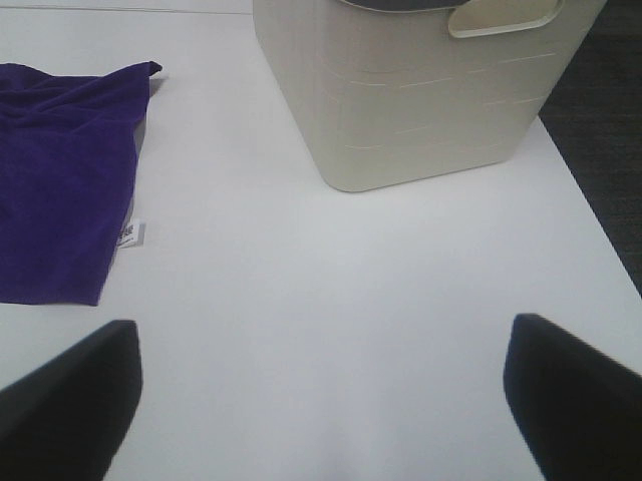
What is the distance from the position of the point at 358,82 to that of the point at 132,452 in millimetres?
294

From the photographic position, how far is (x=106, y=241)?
42.1 cm

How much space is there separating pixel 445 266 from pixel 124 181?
29.7 centimetres

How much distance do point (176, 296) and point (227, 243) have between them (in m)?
0.06

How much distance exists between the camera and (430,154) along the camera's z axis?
0.46 m

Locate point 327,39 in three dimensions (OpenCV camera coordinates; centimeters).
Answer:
(0.5, -13.1, 35.9)

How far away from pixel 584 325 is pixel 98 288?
388 millimetres

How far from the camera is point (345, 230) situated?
450mm

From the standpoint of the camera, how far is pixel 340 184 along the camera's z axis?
1.538ft

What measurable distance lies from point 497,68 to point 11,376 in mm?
420

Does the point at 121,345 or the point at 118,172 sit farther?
the point at 118,172

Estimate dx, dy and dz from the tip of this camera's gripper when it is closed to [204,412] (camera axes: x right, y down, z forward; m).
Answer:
(-0.080, 0.098, 0.224)

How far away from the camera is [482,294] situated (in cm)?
42.0

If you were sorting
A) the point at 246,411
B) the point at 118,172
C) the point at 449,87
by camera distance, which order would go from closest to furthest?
1. the point at 246,411
2. the point at 449,87
3. the point at 118,172

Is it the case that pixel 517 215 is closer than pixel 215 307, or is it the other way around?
pixel 215 307

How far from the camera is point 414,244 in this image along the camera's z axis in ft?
1.47

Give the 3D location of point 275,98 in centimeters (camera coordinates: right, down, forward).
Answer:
(-5.1, -13.9, 55.9)

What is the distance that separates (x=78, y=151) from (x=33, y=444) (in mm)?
443

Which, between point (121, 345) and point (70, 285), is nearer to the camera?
point (121, 345)

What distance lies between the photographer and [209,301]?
0.40 meters

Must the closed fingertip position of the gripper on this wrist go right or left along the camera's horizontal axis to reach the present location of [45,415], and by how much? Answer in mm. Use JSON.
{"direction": "left", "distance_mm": 45}

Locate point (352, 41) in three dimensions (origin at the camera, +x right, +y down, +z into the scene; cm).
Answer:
(2.1, -12.3, 34.2)

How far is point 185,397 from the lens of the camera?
0.35 m

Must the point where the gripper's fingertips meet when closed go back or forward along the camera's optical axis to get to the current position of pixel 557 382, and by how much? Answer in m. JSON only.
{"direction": "back", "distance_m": 0.022}

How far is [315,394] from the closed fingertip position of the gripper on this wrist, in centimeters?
25.4

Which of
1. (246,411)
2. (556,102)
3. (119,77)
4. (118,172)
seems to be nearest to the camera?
(246,411)

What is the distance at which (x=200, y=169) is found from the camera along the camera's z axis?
48.4 cm
